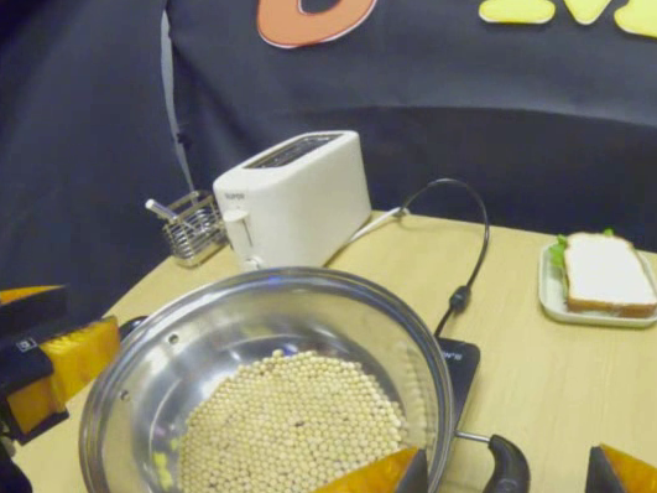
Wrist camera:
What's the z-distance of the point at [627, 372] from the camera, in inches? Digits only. 11.2
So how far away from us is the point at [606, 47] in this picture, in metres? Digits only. 0.442
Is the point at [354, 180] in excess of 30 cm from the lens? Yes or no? yes
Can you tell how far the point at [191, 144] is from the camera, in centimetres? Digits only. 97.4
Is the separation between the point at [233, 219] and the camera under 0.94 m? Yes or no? yes
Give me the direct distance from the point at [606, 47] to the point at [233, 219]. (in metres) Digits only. 0.599
